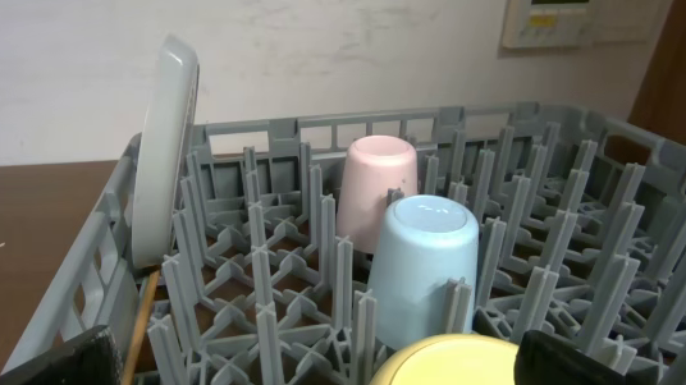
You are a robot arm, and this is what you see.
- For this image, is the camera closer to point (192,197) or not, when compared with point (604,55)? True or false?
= true
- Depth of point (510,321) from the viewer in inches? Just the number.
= 12.3
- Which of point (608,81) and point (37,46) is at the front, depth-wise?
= point (37,46)
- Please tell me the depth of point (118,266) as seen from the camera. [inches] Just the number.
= 11.3
